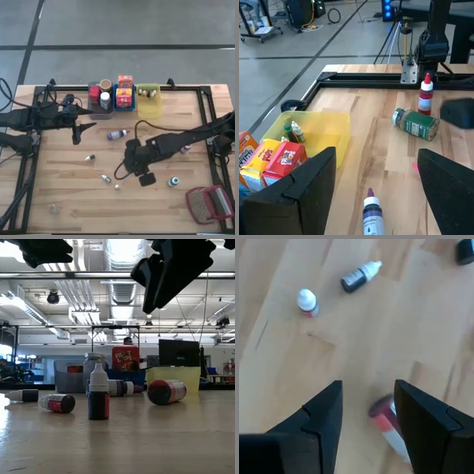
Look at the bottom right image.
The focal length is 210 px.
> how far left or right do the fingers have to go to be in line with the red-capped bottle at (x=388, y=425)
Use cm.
right by 2.2 cm
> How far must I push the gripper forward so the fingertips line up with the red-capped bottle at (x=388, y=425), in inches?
2.5 in
